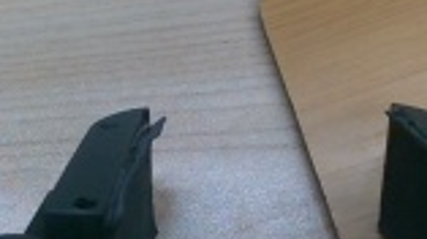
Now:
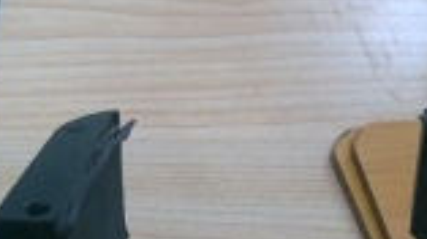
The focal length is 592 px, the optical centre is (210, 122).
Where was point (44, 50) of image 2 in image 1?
out of view
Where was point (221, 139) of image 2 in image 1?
out of view
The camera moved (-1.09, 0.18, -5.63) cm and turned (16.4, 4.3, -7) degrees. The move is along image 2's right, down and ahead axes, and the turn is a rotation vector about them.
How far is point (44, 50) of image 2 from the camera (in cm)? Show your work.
In image 1: out of view, so can't triangulate
Depth ≈ 21.6 cm
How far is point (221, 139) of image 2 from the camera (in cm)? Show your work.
In image 1: out of view, so can't triangulate
Depth ≈ 20.1 cm
